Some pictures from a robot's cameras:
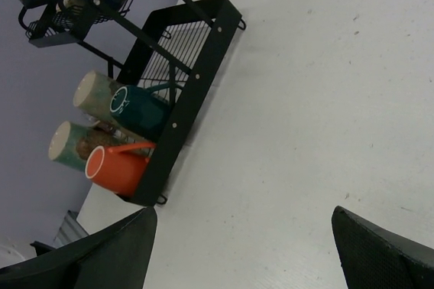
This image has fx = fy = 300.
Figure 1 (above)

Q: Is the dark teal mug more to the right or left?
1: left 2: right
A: 1
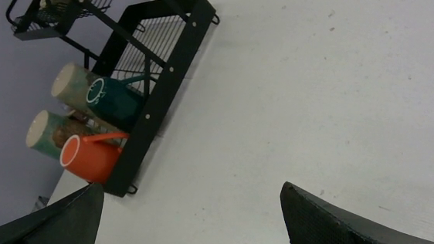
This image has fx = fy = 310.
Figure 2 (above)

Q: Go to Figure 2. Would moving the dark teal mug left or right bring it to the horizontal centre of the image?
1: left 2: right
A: 2
